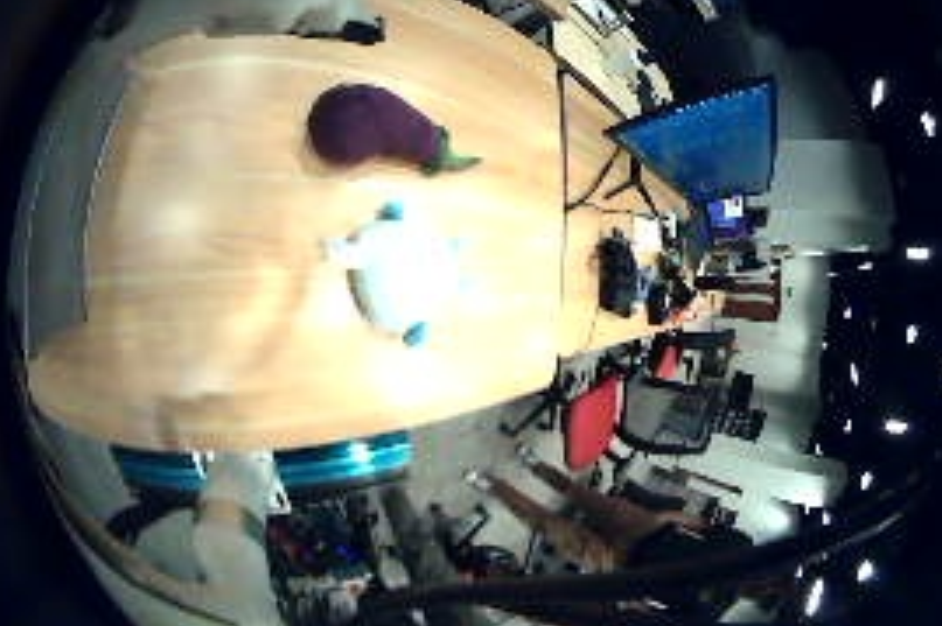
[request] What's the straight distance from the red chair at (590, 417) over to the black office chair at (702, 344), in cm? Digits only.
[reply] 111.5
